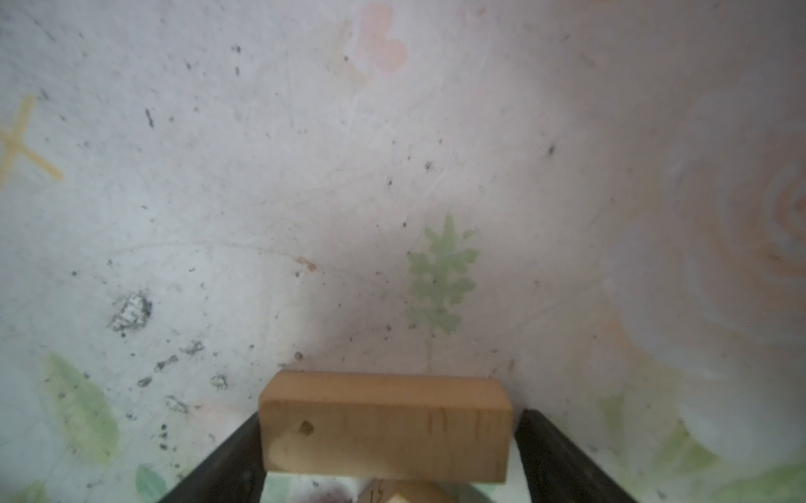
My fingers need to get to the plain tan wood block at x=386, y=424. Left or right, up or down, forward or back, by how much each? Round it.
Left by 0 centimeters; up by 1 centimeter; back by 1 centimeter
